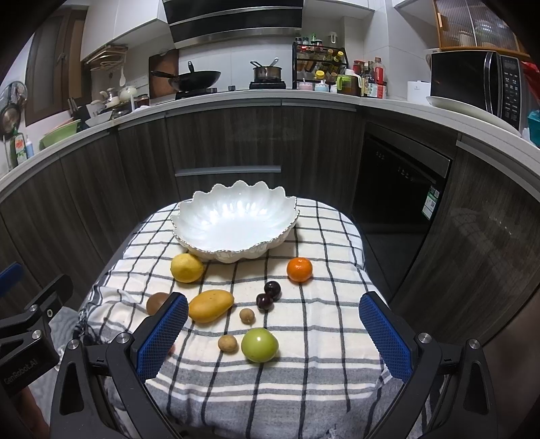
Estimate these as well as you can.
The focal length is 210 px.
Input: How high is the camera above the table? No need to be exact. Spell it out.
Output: twenty-nine centimetres
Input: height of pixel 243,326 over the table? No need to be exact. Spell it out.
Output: zero centimetres
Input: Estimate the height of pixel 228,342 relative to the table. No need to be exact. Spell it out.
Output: two centimetres
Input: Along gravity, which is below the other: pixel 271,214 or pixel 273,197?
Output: pixel 271,214
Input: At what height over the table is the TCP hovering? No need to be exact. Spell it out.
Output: eighteen centimetres
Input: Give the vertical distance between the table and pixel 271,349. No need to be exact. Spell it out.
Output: four centimetres
